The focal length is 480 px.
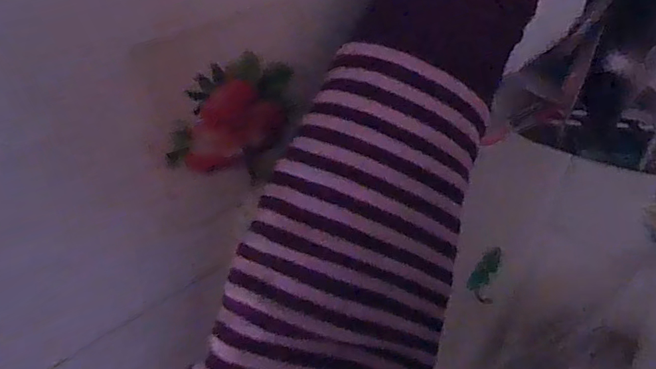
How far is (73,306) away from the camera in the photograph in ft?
0.729

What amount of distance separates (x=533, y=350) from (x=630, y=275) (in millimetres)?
175

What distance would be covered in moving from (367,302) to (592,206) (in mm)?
545

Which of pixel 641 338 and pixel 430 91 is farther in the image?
pixel 641 338

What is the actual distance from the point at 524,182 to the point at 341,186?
22.58 inches

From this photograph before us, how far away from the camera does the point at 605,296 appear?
2.004 feet

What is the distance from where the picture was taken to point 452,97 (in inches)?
6.75

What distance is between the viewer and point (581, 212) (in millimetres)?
618

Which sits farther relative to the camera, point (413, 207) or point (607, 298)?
point (607, 298)

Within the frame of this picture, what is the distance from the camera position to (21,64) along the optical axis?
0.842ft

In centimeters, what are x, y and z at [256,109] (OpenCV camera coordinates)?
(-3.1, -3.2, 20.7)

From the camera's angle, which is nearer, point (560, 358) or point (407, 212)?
point (407, 212)

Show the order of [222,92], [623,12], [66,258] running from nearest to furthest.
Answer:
[222,92]
[66,258]
[623,12]

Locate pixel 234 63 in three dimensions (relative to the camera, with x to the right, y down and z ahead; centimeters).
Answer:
(-3.8, -4.9, 19.4)

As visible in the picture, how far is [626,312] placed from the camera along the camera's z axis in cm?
59.4

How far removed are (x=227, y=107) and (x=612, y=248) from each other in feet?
1.876

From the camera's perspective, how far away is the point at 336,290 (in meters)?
0.162

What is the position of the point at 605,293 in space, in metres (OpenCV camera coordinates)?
(0.351, 0.137, 0.610)

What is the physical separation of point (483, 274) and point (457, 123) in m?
0.433

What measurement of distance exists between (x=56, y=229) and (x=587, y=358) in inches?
25.75

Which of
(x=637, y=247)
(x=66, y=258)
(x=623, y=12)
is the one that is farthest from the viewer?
(x=637, y=247)

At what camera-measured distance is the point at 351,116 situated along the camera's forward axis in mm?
172

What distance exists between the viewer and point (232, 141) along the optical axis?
205 millimetres
